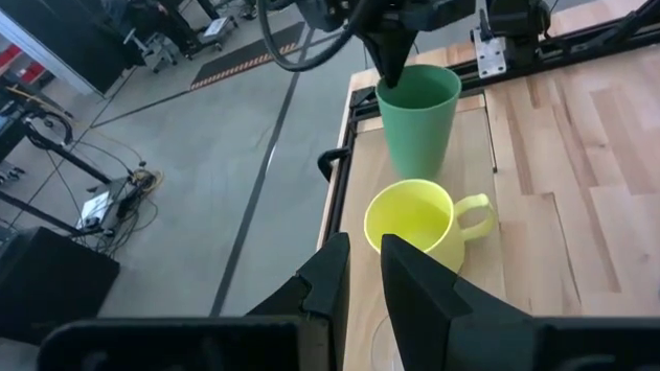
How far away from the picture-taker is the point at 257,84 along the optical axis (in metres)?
3.249

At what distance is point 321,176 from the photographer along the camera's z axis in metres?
2.041

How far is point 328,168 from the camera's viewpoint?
0.752 m

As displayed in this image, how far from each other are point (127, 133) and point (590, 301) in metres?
4.579

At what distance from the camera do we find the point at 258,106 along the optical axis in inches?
116.92

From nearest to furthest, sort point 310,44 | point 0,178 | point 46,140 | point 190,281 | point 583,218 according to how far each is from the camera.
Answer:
point 583,218 < point 190,281 < point 46,140 < point 310,44 < point 0,178

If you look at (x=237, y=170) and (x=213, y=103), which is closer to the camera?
(x=237, y=170)

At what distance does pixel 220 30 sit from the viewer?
4.224m

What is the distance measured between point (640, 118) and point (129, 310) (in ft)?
8.262

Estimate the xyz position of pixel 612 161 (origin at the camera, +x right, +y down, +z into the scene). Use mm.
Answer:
(423, -36, 497)

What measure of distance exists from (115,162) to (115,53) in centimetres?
220.5

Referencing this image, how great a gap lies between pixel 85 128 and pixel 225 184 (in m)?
3.197

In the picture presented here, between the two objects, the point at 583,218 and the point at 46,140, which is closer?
the point at 583,218

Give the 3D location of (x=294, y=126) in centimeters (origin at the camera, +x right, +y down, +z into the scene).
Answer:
(-26.1, -43.0, 250.1)

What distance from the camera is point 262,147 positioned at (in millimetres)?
2533

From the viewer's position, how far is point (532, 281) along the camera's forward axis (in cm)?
45.2

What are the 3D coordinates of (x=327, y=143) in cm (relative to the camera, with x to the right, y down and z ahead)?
(-1.3, -27.1, 221.0)

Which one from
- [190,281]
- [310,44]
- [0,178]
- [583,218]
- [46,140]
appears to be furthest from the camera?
[0,178]

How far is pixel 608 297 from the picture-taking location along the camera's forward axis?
403mm

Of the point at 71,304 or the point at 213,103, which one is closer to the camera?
the point at 71,304

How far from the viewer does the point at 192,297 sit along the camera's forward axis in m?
1.920

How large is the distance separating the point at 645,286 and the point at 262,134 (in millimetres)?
2484

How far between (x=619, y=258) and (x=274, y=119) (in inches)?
98.58
